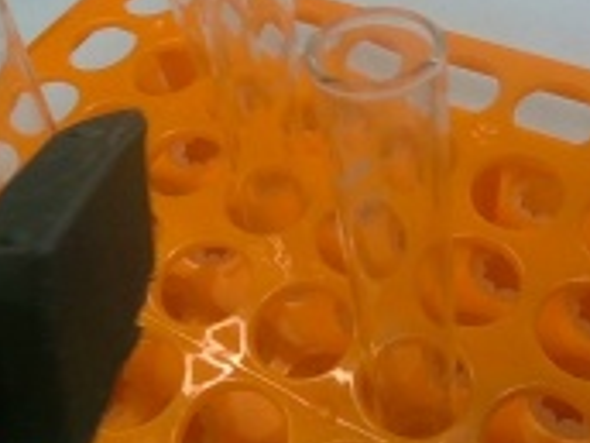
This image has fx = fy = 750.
lens-to-spot at (118, 424) distance: 13.3 cm
straight-line distance the spot at (118, 424) to the spot at (567, 314): 8.1 cm
the spot at (553, 259) ↔ the spot at (581, 214) distance: 1.2 cm
